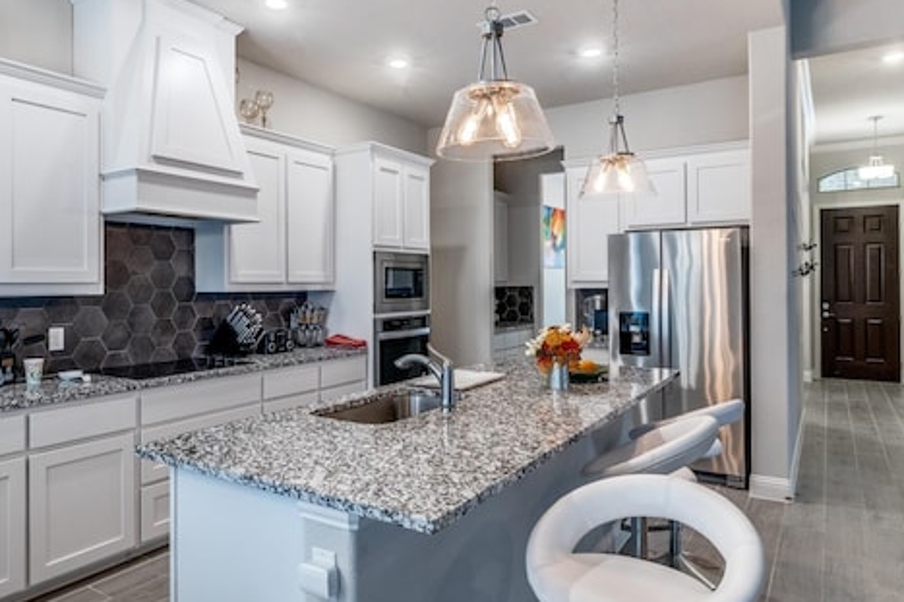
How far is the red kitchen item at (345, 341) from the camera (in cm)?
432.4
